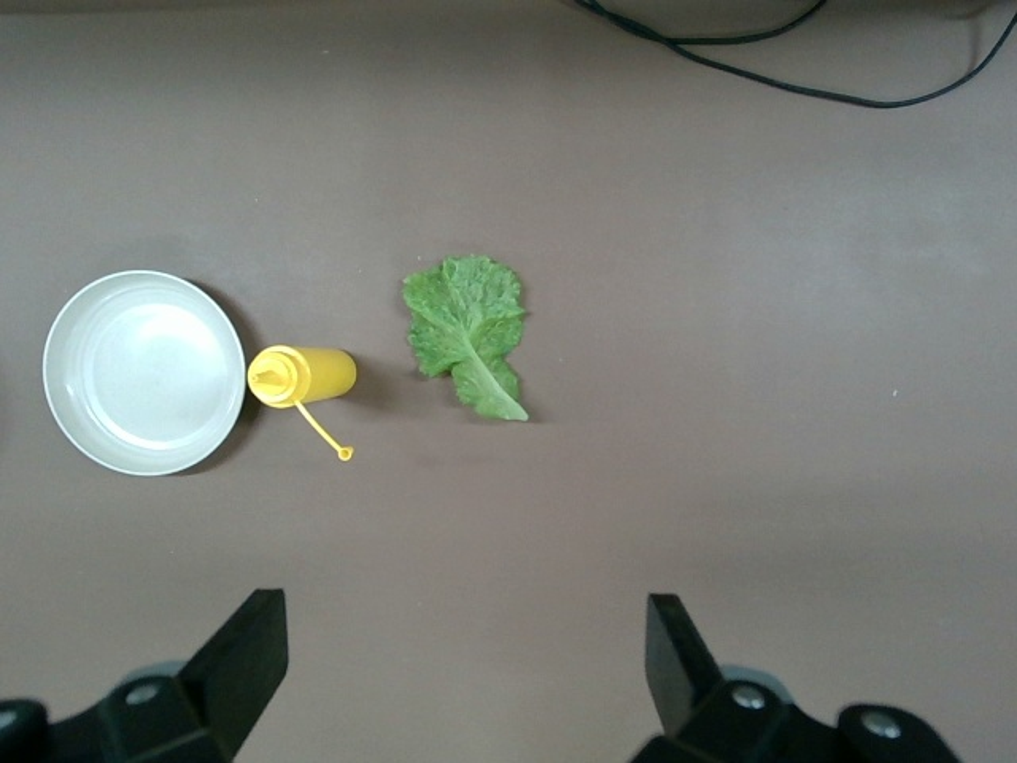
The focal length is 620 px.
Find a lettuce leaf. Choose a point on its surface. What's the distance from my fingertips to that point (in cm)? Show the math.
Where the fingertips would meet: at (471, 607), depth: about 16.4 cm
Lettuce leaf: at (464, 305), depth: about 58.2 cm
Ahead = object depth - fingertip depth = 58.2 - 16.4 = 41.8 cm
Right of the fingertips: about -3.4 cm
Down from the fingertips: about -13.3 cm
Straight-line distance = sqrt(ahead^2 + right^2 + down^2) = sqrt(41.8^2 + (-3.4)^2 + (-13.3)^2) = 44.0 cm
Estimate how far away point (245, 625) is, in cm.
12.9
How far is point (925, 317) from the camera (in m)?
0.59
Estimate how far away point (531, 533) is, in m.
0.61
